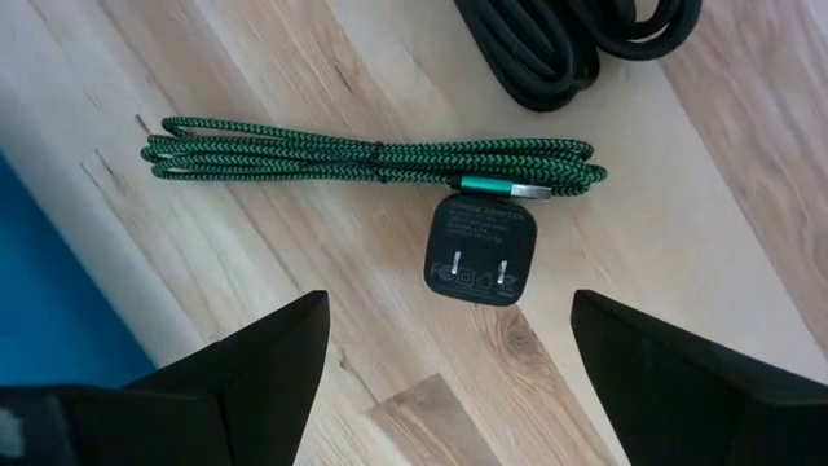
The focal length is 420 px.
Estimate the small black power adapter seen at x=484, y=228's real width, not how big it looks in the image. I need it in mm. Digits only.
31

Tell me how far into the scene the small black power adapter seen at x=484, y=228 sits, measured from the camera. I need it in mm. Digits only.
127

